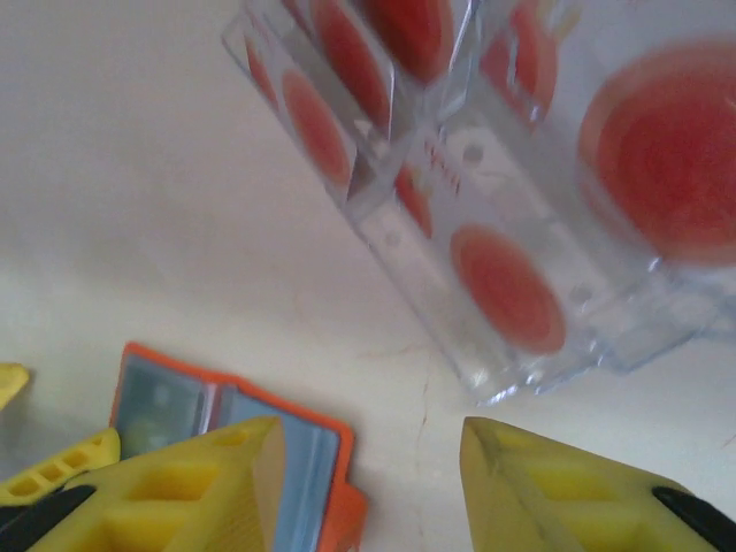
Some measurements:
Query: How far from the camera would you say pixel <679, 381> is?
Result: Around 185 millimeters
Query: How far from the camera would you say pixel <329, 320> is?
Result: Around 228 millimeters
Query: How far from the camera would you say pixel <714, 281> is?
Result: Around 167 millimeters
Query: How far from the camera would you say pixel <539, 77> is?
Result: Around 124 millimeters
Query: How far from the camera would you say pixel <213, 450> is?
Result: Around 75 millimeters
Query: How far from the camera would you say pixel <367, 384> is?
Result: Around 224 millimeters
